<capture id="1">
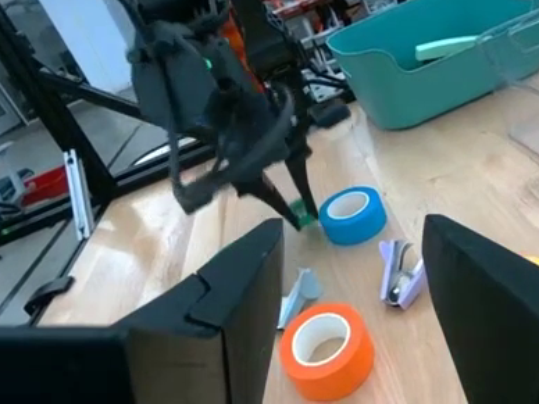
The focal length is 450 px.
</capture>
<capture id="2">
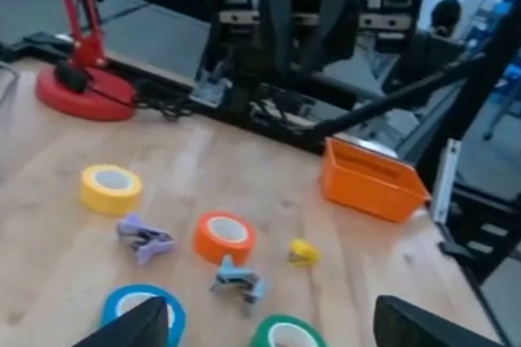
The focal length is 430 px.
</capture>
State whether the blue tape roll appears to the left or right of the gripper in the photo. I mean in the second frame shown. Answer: Left
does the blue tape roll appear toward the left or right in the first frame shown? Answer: Right
